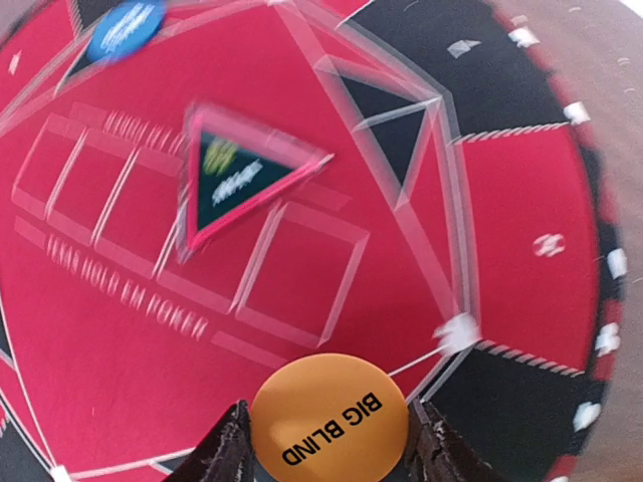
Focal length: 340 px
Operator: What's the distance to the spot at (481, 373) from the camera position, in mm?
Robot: Maybe 127 mm.
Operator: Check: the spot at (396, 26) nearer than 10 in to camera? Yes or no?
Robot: yes
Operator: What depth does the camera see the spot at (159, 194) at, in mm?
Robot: It's 136 mm away.
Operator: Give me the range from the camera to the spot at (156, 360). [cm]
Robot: Its depth is about 12.1 cm.
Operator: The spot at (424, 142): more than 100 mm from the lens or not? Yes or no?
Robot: yes
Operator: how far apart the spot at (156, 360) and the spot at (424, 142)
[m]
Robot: Close to 0.150 m.
